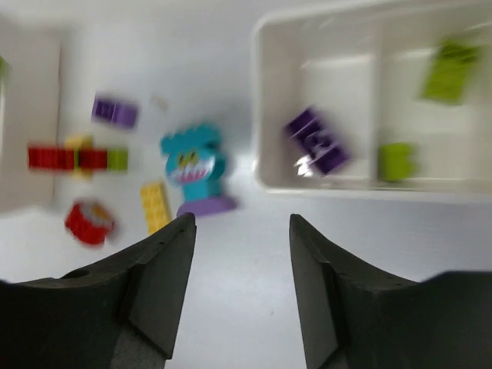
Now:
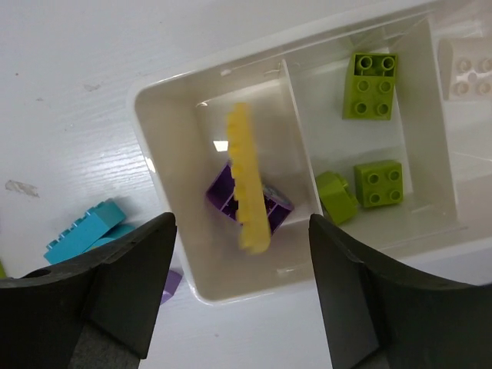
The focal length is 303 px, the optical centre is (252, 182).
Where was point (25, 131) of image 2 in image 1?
[176, 63]
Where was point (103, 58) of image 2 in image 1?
[243, 20]
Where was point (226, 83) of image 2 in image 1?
[326, 43]
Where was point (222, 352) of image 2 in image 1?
[256, 278]
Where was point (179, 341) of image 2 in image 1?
[226, 256]
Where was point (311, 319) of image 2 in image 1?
hidden
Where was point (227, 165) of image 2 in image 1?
[306, 111]
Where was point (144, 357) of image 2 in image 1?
on the gripper
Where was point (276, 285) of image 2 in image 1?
[318, 190]
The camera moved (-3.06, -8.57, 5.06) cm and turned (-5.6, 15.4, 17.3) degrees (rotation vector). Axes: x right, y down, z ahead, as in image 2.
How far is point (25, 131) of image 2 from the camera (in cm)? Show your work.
Match in image 1: (176, 63)
Lens distortion: small
With the camera's turn undone = (176, 63) rotated by (5.6, -15.4, -17.3) degrees = (31, 56)
Shift in y = 56 − 131 = -75 px
Pixels from centre = 56 − 182 = -126 px
Depth = (focal length × move down − pixels from centre × move ahead) / shift = (303 × (-8.57) − (-126) × 5.06) / (-75) = (-2596.71 − (-637.56)) / (-75) = -1959.15 / (-75) = 26.1 cm
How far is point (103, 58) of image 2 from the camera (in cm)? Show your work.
Match in image 1: (243, 20)
Lens distortion: small
With the camera's turn undone = (243, 20) rotated by (5.6, -15.4, -17.3) degrees = (96, -9)
Shift in y = -9 − 58 = -67 px
Pixels from centre = -9 − 182 = -191 px
Depth = (focal length × move down − pixels from centre × move ahead) / shift = (303 × (-8.57) − (-191) × 5.06) / (-67) = (-2596.71 − (-966.46)) / (-67) = -1630.25 / (-67) = 24.3 cm
